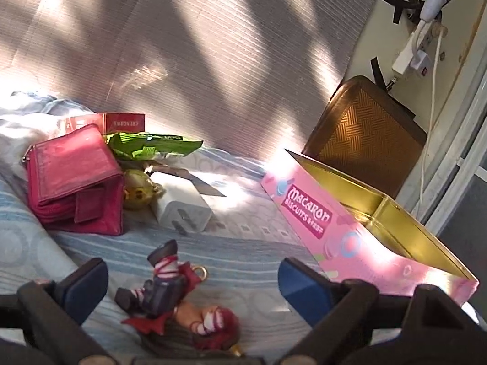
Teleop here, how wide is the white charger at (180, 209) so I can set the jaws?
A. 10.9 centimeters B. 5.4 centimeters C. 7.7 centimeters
B. 5.4 centimeters
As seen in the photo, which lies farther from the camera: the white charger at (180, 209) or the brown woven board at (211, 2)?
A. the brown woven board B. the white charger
A. the brown woven board
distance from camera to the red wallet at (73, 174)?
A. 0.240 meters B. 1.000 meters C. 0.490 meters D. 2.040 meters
A. 0.240 meters
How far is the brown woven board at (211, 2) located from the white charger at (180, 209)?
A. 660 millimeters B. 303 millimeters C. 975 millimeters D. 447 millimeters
B. 303 millimeters
